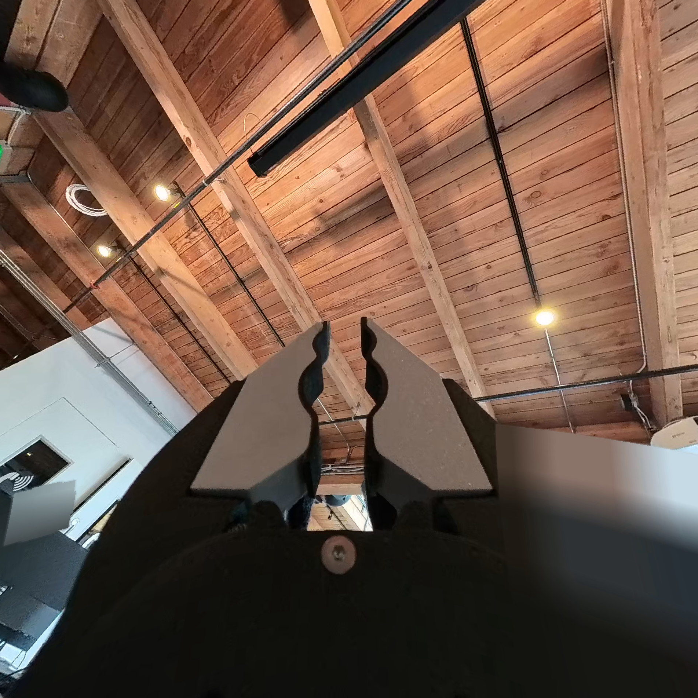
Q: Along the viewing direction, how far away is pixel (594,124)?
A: About 167.8 centimetres.
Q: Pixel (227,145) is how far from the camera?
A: About 243.3 centimetres.
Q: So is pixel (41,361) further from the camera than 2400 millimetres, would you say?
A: Yes.
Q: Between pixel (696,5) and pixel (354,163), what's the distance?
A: About 177.3 centimetres.
